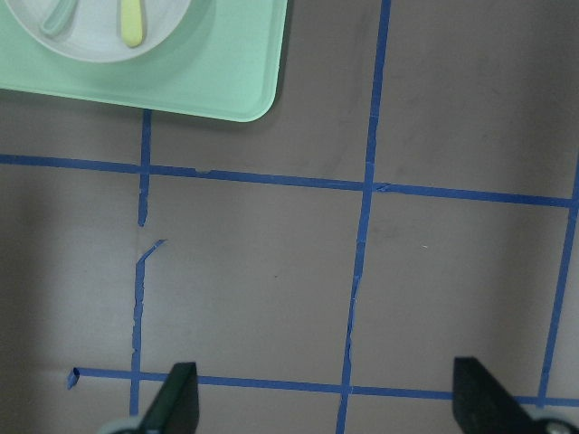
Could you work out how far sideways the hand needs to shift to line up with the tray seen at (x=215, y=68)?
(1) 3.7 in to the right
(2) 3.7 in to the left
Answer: (2)
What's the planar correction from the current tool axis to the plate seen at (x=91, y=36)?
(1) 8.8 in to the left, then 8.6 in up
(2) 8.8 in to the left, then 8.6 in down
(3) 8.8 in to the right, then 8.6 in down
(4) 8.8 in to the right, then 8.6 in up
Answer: (1)
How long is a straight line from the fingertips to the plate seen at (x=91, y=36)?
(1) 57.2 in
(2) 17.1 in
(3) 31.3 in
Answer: (2)
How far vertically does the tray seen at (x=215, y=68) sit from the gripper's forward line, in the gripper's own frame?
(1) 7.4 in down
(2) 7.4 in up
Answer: (2)
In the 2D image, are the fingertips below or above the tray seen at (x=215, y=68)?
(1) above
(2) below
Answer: (2)
